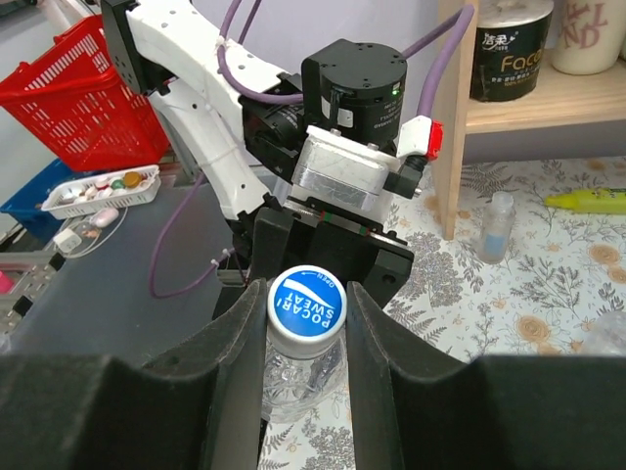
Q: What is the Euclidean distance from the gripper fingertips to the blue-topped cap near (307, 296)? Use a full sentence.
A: From the end effector fingertips to the blue-topped cap near (307, 296) it is 15 mm.
